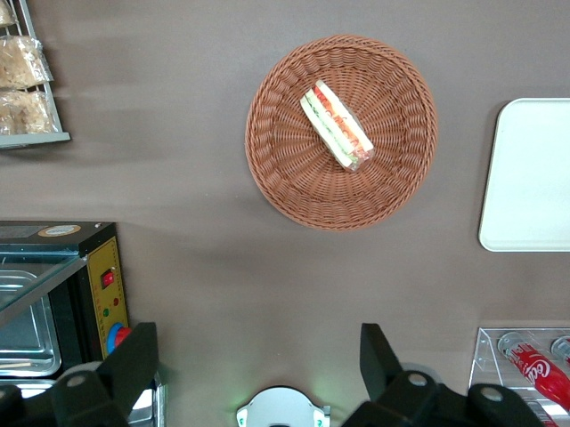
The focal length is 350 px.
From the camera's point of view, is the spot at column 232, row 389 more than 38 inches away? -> no
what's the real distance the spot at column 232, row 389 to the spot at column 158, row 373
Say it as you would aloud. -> six inches
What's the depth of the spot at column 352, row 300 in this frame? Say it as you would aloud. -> twenty-six inches
